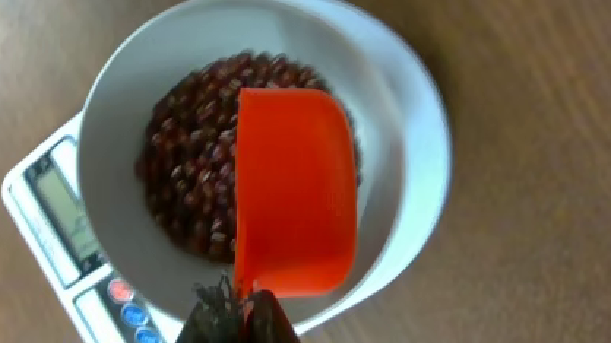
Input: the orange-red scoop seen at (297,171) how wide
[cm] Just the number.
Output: 2.9
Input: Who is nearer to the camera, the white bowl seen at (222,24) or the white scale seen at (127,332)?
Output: white bowl
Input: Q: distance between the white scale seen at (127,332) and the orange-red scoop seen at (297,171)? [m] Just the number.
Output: 0.184
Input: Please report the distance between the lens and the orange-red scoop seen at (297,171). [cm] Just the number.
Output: 11.1
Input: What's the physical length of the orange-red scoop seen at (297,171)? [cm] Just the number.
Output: 5.1
